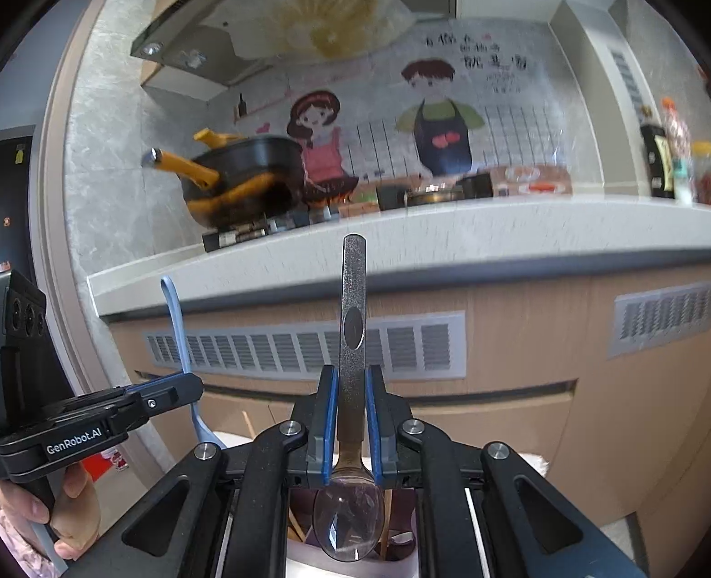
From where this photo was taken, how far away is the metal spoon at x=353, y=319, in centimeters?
13.5 centimeters
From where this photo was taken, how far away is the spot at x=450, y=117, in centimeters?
68.9 centimeters
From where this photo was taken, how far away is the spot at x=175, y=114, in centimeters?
72.8 centimeters
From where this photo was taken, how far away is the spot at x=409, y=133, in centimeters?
74.0 centimeters
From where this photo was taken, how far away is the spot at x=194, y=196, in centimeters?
52.1 centimeters
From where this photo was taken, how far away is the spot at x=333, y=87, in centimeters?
75.1 centimeters
